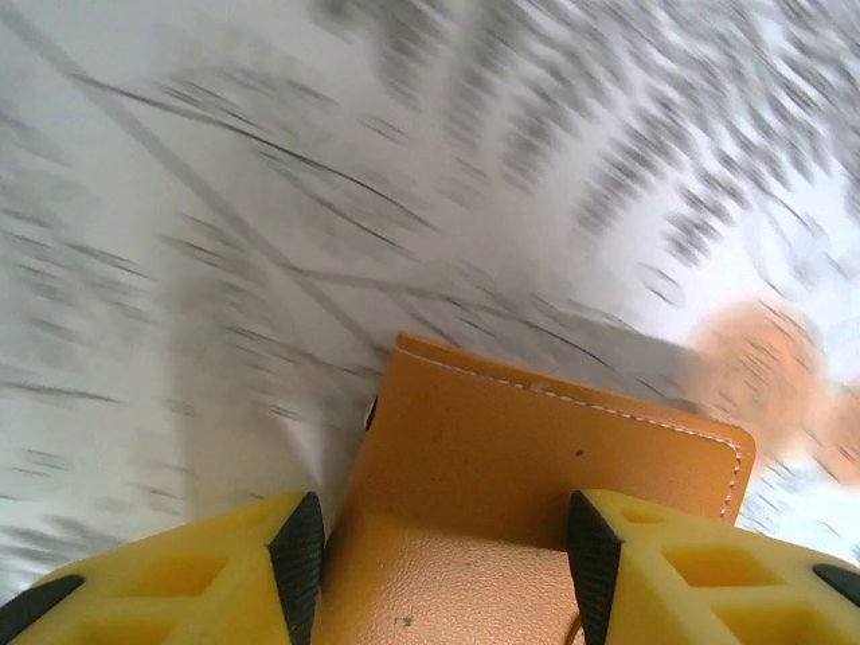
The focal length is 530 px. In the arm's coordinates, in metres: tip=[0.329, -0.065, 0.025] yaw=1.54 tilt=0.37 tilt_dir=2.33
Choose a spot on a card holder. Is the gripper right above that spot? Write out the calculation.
Card holder: at (538, 445)
Going straight down, the gripper lands at: (444, 514)
Offset right in the picture ~ 0.016 m
Offset up in the picture ~ 0.013 m
Picture right, in the arm's axes = (cos(yaw), sin(yaw)) = (cos(1.54), sin(1.54)) = (0.031, 1.000)
Picture up, in the arm's axes = (-sin(yaw), cos(yaw)) = (-1.000, 0.031)
Move = offset right * picture right + offset up * picture up = 0.016 * (0.031, 1.000) + 0.013 * (-1.000, 0.031) = (-0.013, 0.016) m
Target = tip + move = (0.329, -0.065) + (-0.013, 0.016) = (0.316, -0.049) m
Distance to move = sqrt((-0.013)**2 + 0.016**2) = 0.021 m
Lined up (within 0.02 m)? 0.021 >= 0.02, so no
